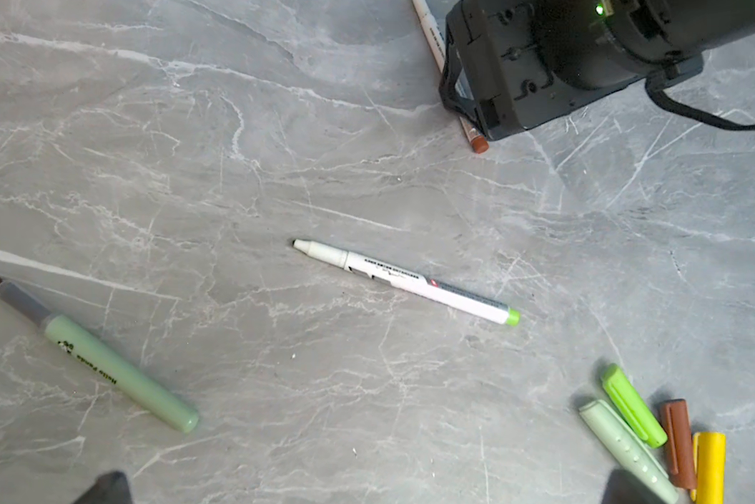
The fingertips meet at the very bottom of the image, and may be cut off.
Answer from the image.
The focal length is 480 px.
Q: Forward distance along the approach axis, fingertips to the sage-green pen at x=105, y=361?
A: 0.108 m
Q: Need the left-right offset of the sage-green pen at x=105, y=361 wrt the fingertips.
A: left 0.122 m
